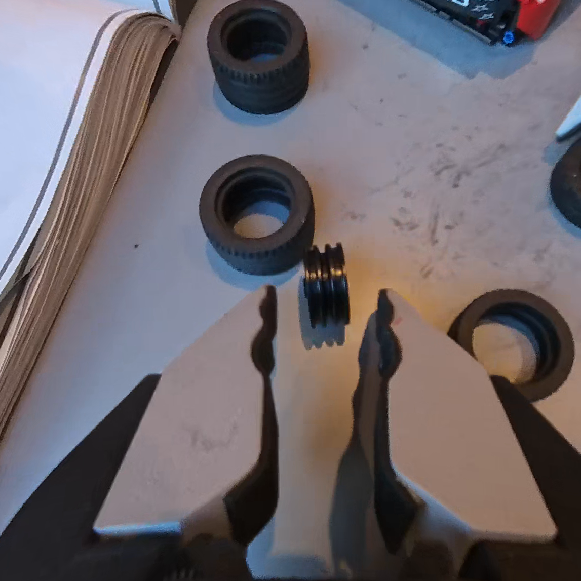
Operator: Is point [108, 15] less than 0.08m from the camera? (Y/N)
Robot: N
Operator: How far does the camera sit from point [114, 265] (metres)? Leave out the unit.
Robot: 0.180
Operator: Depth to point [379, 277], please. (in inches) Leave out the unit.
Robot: 6.6
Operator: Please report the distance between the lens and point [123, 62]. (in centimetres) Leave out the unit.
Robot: 18.3
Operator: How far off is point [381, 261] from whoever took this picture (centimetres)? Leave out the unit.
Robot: 17.0
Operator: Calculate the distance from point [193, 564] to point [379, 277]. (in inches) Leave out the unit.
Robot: 5.0
